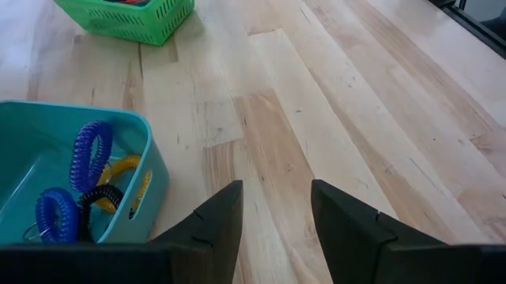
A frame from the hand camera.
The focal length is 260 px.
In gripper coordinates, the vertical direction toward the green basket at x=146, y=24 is up.
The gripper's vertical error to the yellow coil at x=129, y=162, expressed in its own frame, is 32 mm down.
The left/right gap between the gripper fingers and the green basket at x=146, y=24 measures 130 mm to the left.
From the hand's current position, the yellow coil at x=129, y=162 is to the left.
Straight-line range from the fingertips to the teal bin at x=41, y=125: 215 mm.
